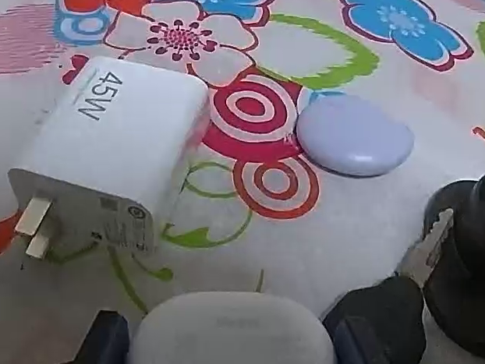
The white charger near (116, 154) and the lilac pebble-shaped case near (353, 131) are 9.0 cm apart.
The true width of the lilac pebble-shaped case near (353, 131) is 4.4 cm.
